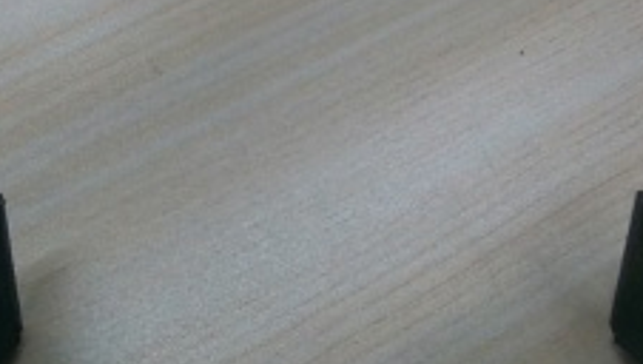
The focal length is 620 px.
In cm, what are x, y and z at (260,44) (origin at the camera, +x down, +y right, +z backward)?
(-3.3, -1.5, -14.8)

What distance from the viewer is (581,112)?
0.148 metres

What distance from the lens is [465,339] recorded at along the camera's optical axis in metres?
0.121

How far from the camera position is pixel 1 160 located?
0.421 feet

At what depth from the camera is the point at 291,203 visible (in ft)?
0.429

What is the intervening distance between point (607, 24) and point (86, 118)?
13.0cm

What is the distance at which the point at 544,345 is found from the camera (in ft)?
0.403

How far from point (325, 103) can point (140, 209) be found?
4.8cm

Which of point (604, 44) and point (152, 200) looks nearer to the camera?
point (152, 200)

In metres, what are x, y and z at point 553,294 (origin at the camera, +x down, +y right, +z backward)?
(0.022, 0.046, -0.127)

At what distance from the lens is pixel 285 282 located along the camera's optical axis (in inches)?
4.84

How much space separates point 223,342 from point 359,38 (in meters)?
0.080

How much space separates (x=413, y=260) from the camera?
0.128 m

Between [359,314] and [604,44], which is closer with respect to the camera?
[359,314]

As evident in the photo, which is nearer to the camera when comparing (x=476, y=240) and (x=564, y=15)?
(x=476, y=240)

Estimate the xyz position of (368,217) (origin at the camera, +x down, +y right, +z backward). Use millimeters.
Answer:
(7, 9, -131)

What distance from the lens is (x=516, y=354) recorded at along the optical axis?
0.121 metres

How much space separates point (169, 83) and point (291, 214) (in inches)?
1.70

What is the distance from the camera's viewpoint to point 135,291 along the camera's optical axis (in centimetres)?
11.9

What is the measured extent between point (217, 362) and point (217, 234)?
0.084 ft

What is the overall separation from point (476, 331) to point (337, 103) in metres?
0.057
